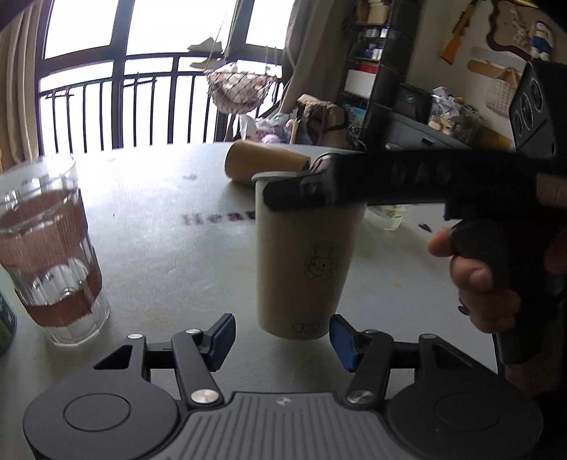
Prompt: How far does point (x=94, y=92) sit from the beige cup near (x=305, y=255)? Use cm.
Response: Roughly 205.2 centimetres in a straight line.

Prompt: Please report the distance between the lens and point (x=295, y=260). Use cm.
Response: I'd estimate 14.1 centimetres.

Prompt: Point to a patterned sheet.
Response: I don't see the patterned sheet anywhere in the frame.

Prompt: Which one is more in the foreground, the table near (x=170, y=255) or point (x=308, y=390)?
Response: That would be point (x=308, y=390).

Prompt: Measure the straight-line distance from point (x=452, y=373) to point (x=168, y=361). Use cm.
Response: About 10.2 centimetres, straight-line.

